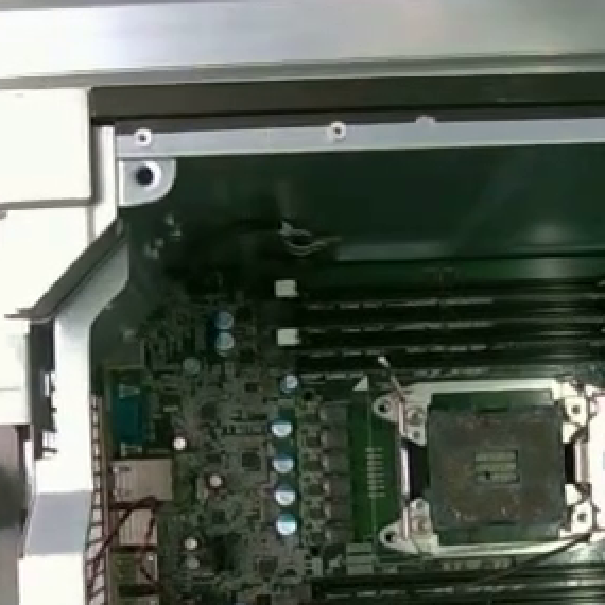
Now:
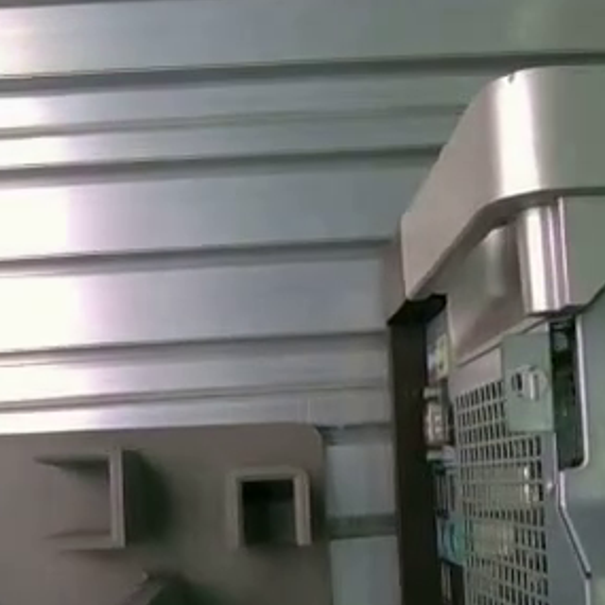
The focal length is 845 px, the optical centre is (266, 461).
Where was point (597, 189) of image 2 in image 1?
[40, 203]
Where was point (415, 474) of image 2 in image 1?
hidden
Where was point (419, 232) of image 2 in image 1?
hidden
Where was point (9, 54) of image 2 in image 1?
out of view
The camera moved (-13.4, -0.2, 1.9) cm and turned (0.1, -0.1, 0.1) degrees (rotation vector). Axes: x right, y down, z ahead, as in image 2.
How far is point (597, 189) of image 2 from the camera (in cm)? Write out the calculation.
Match in image 1: (40, 203)
Lens distortion: small
With the camera's turn undone = (40, 203) rotated by (-0.1, 0.1, -0.1) degrees = (41, 205)
Disparity in x = 41 - 597 = -556 px
Pixels from centre = 41 - 266 = -225 px
Depth = (focal length * move right - pixels from centre * move ahead) / disparity = (845 * (-13.4) - (-225) * 1.9) / (-556) = (-11323 - (-427.5)) / (-556) = -10895.5 / (-556) = 19.6 cm
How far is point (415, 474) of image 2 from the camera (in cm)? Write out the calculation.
Match in image 1: hidden, so can't triangulate
Depth: about 34.2 cm
